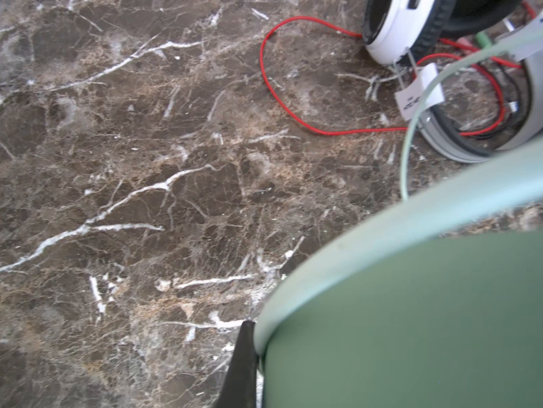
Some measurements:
I'm trying to figure out if pixel (513,64) or pixel (67,320) is closer to the camera. Which? Answer in a sentence.
Answer: Of the two, pixel (513,64) and pixel (67,320), the one nearest the camera is pixel (67,320).
How far back from the lens is pixel (148,266)? Answer in a sentence.
Answer: In this image, the depth of pixel (148,266) is roughly 9.6 inches.
Is pixel (184,356) more distant from the camera than 18 inches? Write 1 for yes and 0 for no.
Answer: 0
From where this photo was taken, how far away is pixel (150,346)? Answer in a sentence.
Answer: Relative to the camera, pixel (150,346) sits at a depth of 9.1 inches.
